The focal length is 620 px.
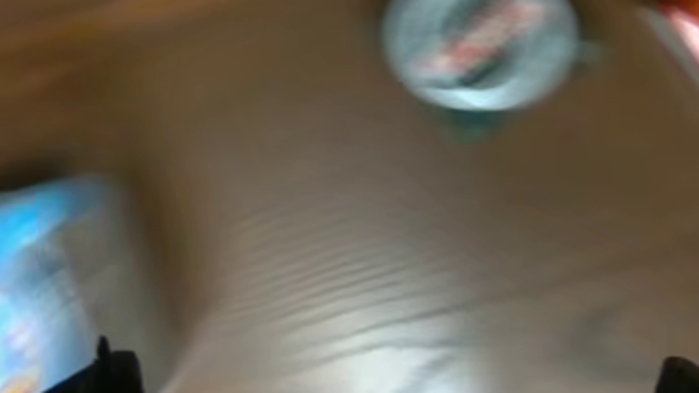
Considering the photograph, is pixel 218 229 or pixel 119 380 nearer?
pixel 119 380

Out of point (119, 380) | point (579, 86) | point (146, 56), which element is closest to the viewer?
point (119, 380)

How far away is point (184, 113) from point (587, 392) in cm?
22.4

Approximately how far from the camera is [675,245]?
0.261 m

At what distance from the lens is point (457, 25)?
8.98 inches

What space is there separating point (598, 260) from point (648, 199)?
0.034 meters

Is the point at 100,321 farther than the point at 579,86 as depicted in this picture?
Yes

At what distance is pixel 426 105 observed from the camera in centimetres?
26.3

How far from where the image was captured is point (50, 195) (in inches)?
11.21

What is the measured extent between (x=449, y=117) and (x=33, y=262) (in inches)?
7.13

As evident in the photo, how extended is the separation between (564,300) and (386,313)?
3.19 inches

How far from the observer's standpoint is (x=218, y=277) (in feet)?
0.969

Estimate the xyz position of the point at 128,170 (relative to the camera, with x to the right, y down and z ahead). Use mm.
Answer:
(-99, -12, 289)

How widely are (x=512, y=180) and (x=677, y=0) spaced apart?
95mm

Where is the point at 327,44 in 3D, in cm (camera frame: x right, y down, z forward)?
(-0.9, -6.4, 26.2)

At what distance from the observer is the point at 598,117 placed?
253 mm

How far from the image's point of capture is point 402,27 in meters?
0.232

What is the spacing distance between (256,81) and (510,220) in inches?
4.97

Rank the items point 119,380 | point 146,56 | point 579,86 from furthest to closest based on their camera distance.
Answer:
1. point 146,56
2. point 579,86
3. point 119,380

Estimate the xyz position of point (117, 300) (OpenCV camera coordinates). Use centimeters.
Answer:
(-10.6, 4.8, 29.5)

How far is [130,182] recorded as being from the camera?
0.951 feet

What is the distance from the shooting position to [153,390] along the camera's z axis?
1.010 feet

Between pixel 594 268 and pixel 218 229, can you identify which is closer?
pixel 594 268
